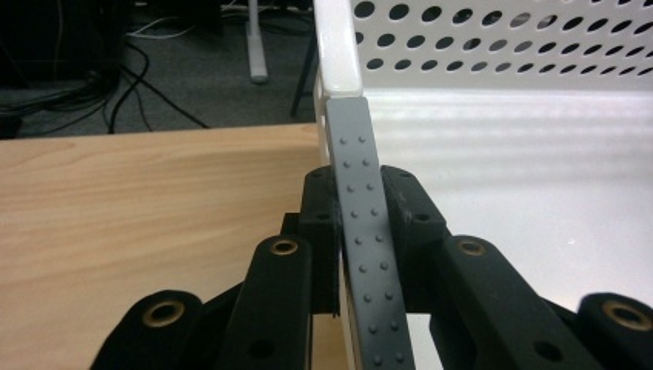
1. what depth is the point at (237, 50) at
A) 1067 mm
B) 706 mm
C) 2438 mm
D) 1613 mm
D
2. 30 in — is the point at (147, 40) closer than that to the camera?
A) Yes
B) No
B
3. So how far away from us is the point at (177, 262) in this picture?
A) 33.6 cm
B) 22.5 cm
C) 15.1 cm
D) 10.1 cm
B
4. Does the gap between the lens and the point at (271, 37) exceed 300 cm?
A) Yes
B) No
B
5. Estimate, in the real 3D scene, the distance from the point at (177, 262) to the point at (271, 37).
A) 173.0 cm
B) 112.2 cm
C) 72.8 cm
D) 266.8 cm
A
